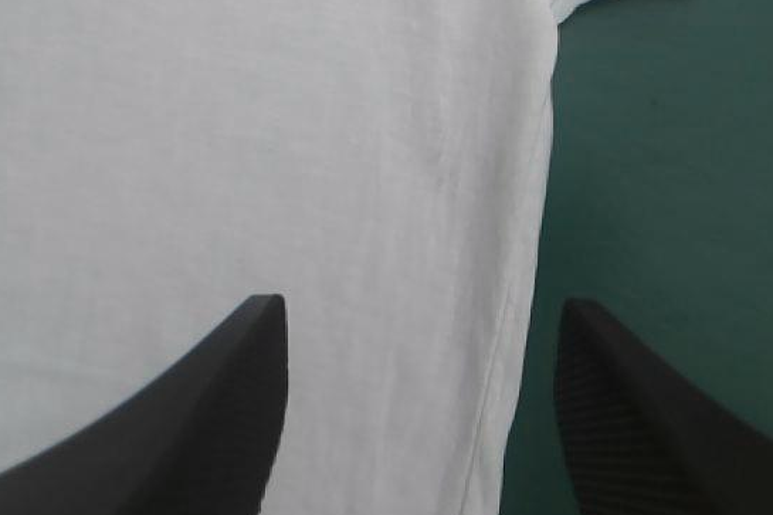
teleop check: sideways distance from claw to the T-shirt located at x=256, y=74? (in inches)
left by 2.5 inches
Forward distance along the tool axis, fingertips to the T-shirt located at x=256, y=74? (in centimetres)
about 16.1 centimetres
